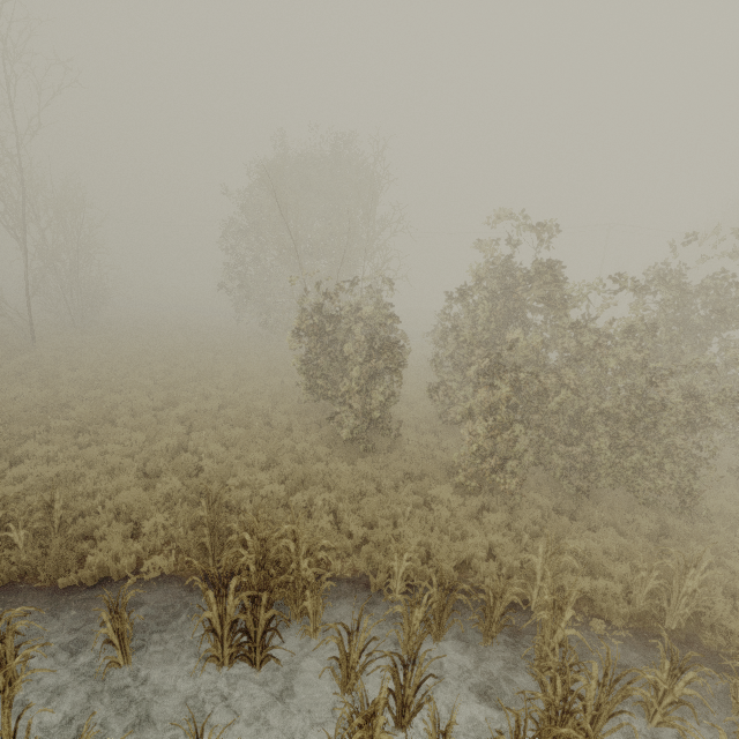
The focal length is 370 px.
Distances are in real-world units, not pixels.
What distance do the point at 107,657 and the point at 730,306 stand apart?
15.3m

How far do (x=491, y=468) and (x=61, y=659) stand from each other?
8585 mm

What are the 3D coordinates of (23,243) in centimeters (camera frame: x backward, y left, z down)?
(-1944, 1819, -665)

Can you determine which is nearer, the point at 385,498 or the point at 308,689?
the point at 308,689

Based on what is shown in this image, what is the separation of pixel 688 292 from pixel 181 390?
57.4 ft

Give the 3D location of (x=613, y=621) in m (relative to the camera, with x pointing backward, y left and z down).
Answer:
(-6.23, -4.12, 4.25)

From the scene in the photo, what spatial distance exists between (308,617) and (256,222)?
23.5 metres

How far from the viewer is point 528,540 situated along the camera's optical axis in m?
7.61

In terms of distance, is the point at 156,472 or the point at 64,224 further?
the point at 64,224

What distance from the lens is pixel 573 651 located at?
15.6 ft

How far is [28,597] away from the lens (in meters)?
5.96

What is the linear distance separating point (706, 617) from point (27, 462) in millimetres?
14598

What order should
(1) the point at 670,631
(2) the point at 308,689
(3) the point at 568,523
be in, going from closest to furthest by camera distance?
(2) the point at 308,689 < (1) the point at 670,631 < (3) the point at 568,523

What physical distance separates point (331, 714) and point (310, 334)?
8331mm

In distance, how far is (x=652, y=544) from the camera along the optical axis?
7.91 meters

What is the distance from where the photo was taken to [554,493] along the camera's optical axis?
9727mm

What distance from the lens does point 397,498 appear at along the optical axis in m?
8.54

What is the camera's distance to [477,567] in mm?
7152

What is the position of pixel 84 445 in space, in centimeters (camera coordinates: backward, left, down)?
(-1042, 803, 213)

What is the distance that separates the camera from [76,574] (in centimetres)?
643

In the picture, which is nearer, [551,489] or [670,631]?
[670,631]

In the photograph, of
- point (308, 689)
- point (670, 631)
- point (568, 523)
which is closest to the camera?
point (308, 689)

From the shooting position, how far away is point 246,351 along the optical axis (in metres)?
22.8
